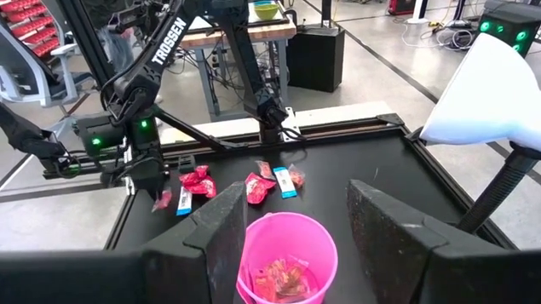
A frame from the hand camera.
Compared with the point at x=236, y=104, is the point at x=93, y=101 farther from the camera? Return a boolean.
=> True
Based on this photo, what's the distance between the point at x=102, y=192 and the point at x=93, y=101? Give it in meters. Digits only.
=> 1.51
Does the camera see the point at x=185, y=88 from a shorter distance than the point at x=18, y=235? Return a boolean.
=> False
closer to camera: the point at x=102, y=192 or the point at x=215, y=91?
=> point at x=102, y=192
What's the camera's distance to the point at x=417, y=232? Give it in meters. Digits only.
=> 0.07
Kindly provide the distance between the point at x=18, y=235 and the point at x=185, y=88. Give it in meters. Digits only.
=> 1.93
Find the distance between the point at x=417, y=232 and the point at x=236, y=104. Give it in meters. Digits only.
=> 2.46
